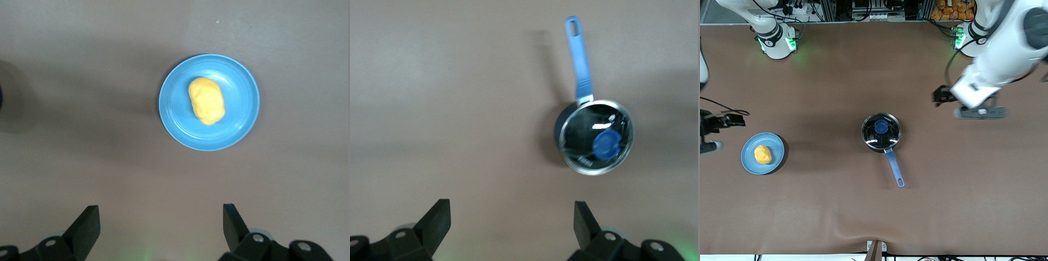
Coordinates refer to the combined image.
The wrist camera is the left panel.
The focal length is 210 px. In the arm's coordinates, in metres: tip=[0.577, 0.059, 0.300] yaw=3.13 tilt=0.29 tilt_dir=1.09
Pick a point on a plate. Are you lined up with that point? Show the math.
Plate: pixel (176, 104)
Going straight down, the gripper lands at: (187, 108)
Error right in the image ≈ -0.021 m
Error up in the image ≈ 0.009 m
Image right, in the arm's axes = (cos(yaw), sin(yaw)) = (cos(3.13), sin(3.13)) = (-1.000, 0.012)
Image up, in the arm's axes = (-sin(yaw), cos(yaw)) = (-0.012, -1.000)
Move = error right × image right + error up × image up = -0.021 × (-1.000, 0.012) + 0.009 × (-0.012, -1.000) = (0.021, -0.009) m
Target = tip + move = (0.577, 0.059) + (0.021, -0.009) = (0.598, 0.050) m
Length of the move = √(0.021² + (-0.009)²) = 0.023 m
Lined up (within 0.02 m)? 0.023 ≥ 0.02, so no
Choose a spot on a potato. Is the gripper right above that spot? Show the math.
Potato: pixel (207, 100)
Going straight down, the gripper lands at: (187, 108)
Error right in the image ≈ 0.039 m
Error up in the image ≈ 0.027 m
Image right, in the arm's axes = (cos(yaw), sin(yaw)) = (cos(3.13), sin(3.13)) = (-1.000, 0.012)
Image up, in the arm's axes = (-sin(yaw), cos(yaw)) = (-0.012, -1.000)
Move = error right × image right + error up × image up = 0.039 × (-1.000, 0.012) + 0.027 × (-0.012, -1.000) = (-0.039, -0.027) m
Target = tip + move = (0.577, 0.059) + (-0.039, -0.027) = (0.538, 0.032) m
Length of the move = √((-0.039)² + (-0.027)²) = 0.047 m
Lined up (within 0.02 m)? 0.047 ≥ 0.02, so no
